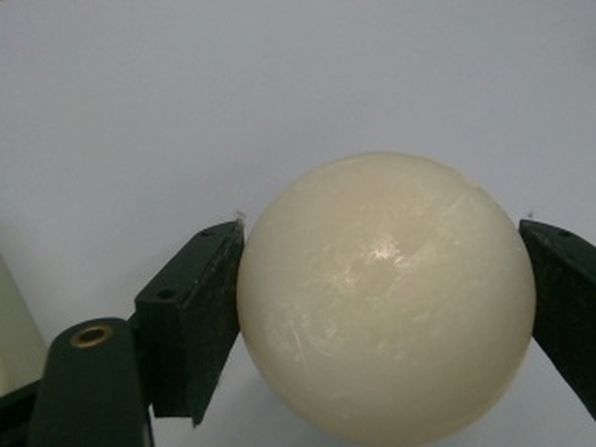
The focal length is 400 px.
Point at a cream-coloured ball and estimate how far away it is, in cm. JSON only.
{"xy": [388, 282], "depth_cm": 7.4}
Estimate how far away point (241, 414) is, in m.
0.144
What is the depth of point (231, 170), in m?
0.204
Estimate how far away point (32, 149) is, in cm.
20.7
